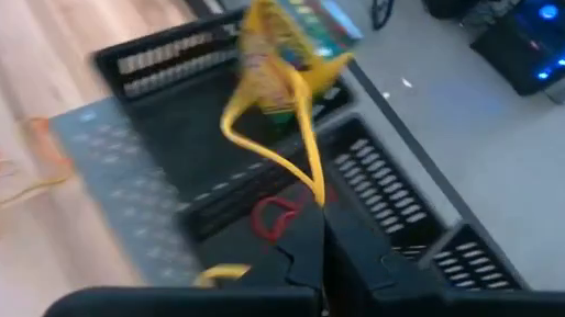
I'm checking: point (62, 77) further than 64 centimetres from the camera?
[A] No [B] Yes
A
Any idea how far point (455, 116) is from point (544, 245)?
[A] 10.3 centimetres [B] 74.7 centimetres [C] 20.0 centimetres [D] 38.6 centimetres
B
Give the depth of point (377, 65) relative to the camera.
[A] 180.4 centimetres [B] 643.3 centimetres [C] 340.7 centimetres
A
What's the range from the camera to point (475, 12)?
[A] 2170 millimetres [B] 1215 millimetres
A
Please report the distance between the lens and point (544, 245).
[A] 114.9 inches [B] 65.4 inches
B
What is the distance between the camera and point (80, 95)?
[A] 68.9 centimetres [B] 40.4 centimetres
B
